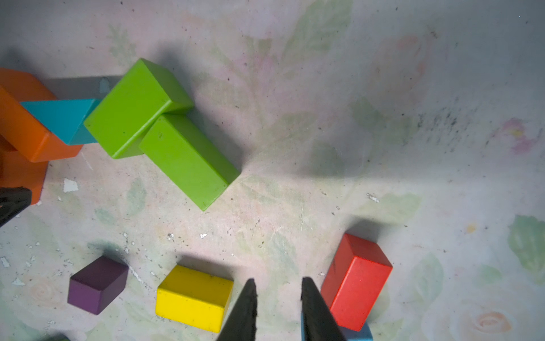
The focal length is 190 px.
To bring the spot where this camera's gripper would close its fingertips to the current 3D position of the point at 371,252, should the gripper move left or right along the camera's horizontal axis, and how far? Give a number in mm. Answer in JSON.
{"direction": "right", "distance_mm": 74}

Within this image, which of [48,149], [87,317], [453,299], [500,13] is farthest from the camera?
[87,317]

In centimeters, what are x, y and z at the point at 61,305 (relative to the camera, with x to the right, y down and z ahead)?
(-23.5, 13.5, 21.1)

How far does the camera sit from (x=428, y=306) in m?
0.173

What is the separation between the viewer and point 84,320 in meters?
0.214

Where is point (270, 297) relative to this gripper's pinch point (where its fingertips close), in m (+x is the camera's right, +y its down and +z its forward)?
(-0.004, 0.061, 0.090)

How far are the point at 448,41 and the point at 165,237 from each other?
0.858ft

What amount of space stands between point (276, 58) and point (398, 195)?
0.444ft

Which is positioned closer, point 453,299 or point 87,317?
point 453,299

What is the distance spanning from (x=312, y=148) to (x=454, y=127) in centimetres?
10.1

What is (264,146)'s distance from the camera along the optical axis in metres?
0.152

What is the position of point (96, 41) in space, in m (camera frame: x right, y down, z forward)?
(-0.133, -0.093, 0.144)

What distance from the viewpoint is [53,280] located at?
0.204 m

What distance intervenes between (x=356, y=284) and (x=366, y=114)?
11.7 cm

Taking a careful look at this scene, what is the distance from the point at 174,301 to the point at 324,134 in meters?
0.178

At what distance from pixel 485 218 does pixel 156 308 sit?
0.912 feet

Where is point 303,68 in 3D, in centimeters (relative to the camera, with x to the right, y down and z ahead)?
(2.1, -7.0, 13.7)

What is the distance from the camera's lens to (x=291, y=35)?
0.435ft

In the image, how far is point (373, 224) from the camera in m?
0.160

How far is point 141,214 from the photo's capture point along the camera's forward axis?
17.6 cm

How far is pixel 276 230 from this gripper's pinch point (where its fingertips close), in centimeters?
7.3

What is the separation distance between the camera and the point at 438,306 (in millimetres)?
172

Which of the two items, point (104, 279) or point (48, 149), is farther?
point (104, 279)

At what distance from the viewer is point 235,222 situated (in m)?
0.170

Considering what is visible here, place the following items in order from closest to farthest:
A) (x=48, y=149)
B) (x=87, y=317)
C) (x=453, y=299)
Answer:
(x=48, y=149), (x=453, y=299), (x=87, y=317)

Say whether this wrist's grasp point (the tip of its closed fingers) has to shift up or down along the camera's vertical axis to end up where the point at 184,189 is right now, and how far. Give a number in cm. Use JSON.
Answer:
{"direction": "up", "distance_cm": 4.1}
